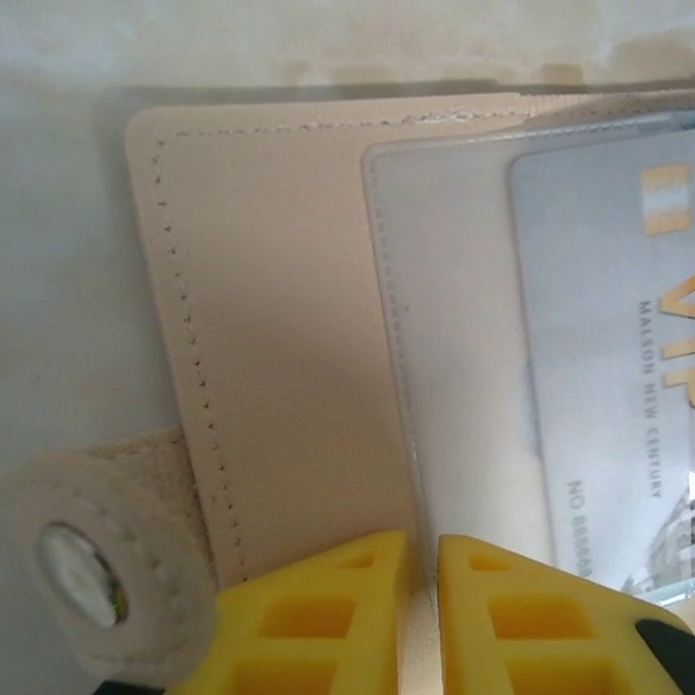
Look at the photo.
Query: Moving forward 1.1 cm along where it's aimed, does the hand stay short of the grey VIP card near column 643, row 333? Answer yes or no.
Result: yes
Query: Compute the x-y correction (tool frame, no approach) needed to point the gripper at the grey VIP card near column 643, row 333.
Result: right by 3.9 cm, up by 3.1 cm
